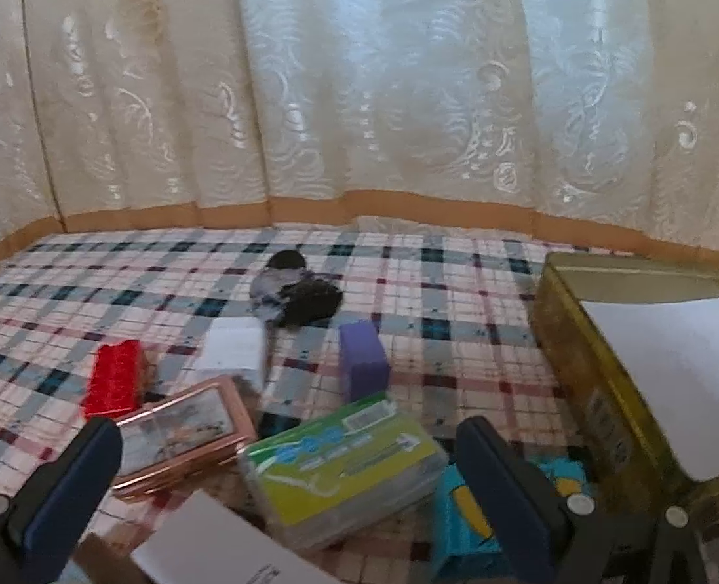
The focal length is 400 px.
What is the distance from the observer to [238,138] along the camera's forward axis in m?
0.38

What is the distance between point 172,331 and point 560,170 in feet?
1.28

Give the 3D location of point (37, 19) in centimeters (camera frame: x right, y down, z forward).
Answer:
(-36.4, -34.3, 27.8)

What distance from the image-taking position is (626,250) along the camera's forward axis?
0.39 metres

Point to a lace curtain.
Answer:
[298, 53]

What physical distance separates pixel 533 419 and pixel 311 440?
4.96 inches

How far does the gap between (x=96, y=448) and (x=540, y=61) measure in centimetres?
42.3

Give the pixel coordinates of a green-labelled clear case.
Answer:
(344, 463)

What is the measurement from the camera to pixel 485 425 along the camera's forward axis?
0.324 ft

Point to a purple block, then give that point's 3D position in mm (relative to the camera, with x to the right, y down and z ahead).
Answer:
(362, 358), at (2, 32, 190)

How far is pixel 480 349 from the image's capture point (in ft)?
0.84

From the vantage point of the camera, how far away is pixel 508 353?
253mm

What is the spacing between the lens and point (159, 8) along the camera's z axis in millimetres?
294

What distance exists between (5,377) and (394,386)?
10.99 inches

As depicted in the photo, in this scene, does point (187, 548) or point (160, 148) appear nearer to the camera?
point (187, 548)

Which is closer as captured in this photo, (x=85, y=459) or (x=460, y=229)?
(x=85, y=459)

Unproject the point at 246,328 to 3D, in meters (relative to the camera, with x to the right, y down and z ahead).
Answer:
(-0.067, 0.022, 0.233)

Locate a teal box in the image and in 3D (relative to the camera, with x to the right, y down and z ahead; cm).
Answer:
(468, 532), at (4.2, 8.3, 12.0)

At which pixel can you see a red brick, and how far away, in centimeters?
[115,385], 19.0 centimeters

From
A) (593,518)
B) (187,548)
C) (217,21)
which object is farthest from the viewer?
(217,21)

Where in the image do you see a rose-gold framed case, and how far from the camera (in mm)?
(181,436), 159 mm

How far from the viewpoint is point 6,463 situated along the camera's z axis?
0.15 meters

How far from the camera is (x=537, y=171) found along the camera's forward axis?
1.220ft
